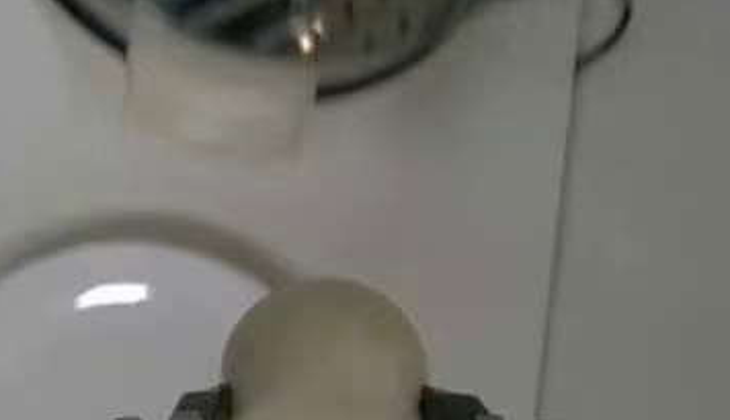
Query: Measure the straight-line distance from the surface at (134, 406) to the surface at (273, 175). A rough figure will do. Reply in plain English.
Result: Somewhere around 8in.
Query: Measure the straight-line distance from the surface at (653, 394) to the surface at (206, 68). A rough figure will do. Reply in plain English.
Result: Somewhere around 19in.
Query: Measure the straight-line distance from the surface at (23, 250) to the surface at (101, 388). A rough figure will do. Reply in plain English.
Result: Somewhere around 4in.
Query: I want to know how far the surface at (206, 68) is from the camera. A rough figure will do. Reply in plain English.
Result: 12in or so.
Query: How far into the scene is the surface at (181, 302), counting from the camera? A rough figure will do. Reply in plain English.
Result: It's about 18in away.
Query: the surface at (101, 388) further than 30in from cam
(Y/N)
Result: N
